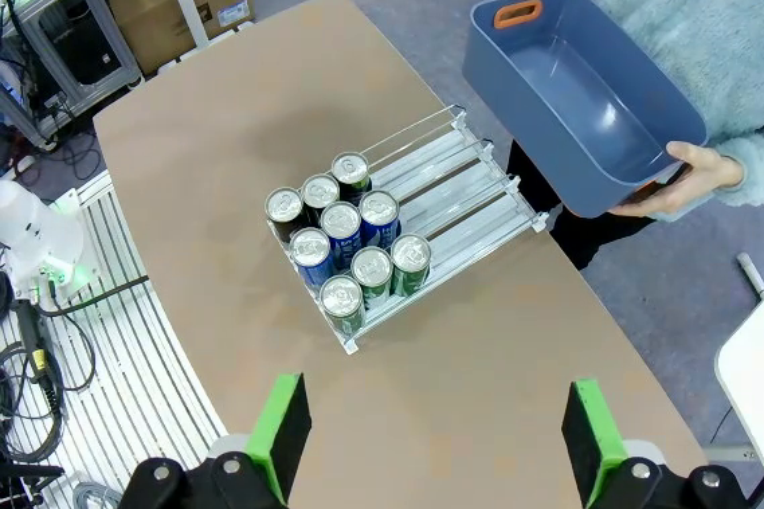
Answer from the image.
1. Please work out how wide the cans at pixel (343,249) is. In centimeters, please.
Around 4.1 cm
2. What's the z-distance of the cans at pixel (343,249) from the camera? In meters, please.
Around 0.618 m
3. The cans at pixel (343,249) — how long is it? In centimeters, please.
Around 7.2 cm
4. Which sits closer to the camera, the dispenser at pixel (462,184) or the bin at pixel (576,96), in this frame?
The bin
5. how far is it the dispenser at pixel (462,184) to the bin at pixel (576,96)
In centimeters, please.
Around 25.4 cm
